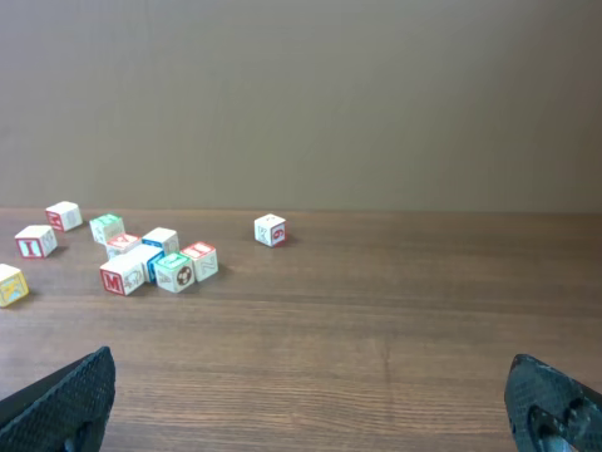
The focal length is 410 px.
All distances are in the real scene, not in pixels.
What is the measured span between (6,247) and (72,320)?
21.6 centimetres

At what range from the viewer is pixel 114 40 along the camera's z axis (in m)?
0.548

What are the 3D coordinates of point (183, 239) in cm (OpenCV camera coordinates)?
(-15.8, 1.8, 55.6)

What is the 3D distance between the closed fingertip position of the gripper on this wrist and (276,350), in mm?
279

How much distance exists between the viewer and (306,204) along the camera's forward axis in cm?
64.4

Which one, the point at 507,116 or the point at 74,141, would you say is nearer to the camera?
the point at 507,116

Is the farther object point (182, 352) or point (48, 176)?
point (48, 176)

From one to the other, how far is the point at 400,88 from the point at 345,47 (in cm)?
9.5

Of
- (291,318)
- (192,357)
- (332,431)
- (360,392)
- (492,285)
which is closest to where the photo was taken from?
(332,431)

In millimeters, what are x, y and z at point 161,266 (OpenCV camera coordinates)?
(-149, 44, 439)

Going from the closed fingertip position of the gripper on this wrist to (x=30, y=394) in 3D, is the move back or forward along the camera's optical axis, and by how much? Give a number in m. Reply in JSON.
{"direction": "back", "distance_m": 0.023}

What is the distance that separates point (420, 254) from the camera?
1.687ft

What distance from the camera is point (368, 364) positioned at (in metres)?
0.346

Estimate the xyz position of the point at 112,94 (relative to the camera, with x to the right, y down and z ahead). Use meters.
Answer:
(-0.267, -0.186, 0.580)

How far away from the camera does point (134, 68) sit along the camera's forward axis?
0.564m

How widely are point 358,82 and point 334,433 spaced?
44.5 centimetres

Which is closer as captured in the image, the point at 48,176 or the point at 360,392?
the point at 360,392

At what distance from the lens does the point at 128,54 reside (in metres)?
0.556

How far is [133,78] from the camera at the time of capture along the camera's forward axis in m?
0.569

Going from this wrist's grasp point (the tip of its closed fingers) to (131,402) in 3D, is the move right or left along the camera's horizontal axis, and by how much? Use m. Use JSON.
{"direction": "left", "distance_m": 0.132}

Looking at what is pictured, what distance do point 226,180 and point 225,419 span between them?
0.399 m

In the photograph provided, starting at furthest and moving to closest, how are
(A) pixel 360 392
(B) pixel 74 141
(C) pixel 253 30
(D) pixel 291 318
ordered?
(B) pixel 74 141 → (C) pixel 253 30 → (D) pixel 291 318 → (A) pixel 360 392

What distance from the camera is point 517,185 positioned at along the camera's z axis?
617 millimetres

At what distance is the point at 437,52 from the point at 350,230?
0.880 ft

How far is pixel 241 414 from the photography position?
0.302 meters

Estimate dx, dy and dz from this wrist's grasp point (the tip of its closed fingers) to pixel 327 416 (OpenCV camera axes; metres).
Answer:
(0.018, 0.107, 0.206)

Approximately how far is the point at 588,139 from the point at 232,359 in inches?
23.12
